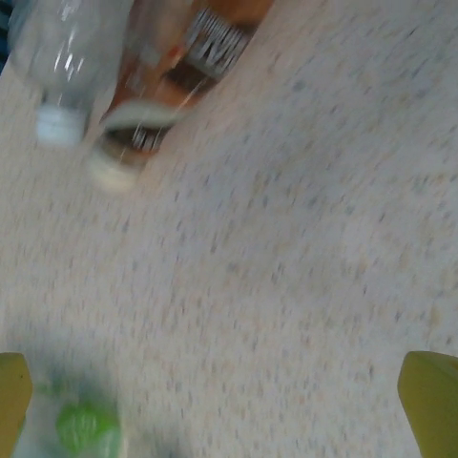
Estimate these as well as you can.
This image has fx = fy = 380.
> To guard the green cap @ <87, 424> against a sideways collision with the orange-labelled bottle @ <188, 67>, on which side of the green cap @ <87, 424> should a bumper go, left or right? Format: JSON
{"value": "right"}
> For a loop over y counting up from 0 in top-left-origin pixel coordinates, which is reached first, the green cap @ <87, 424> or the orange-labelled bottle @ <188, 67>? Format: JSON
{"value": "the orange-labelled bottle"}
> Which side of the photo is the green cap @ <87, 424> on, right or left? Format: JSON
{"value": "left"}
> Would a stick that only spans the distance from the camera to the green cap @ <87, 424> be long enough to touch the orange-labelled bottle @ <188, 67> from the camera? Format: JSON
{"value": "yes"}
